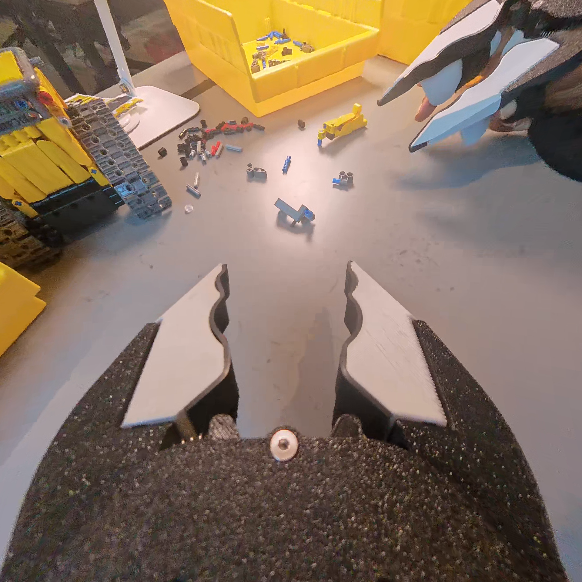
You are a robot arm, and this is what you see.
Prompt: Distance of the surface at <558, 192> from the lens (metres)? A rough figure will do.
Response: 0.23 metres

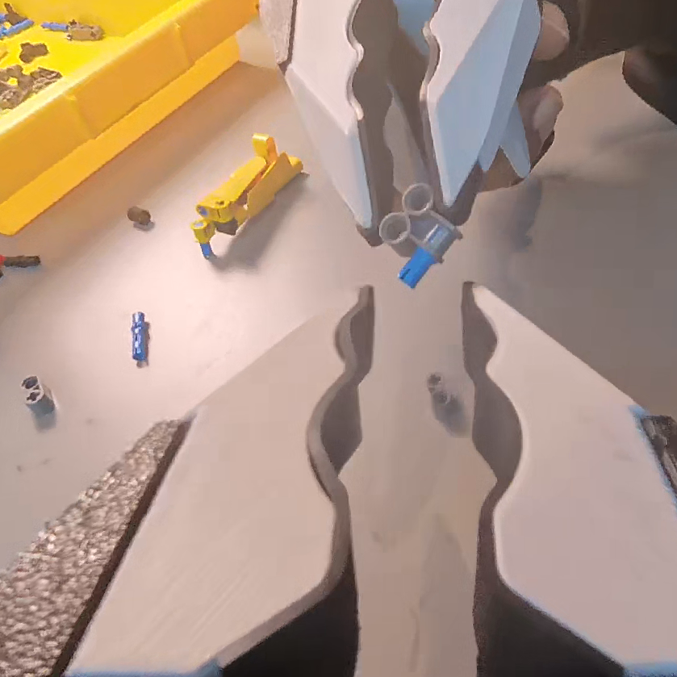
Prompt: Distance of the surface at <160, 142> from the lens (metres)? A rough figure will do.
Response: 0.39 metres

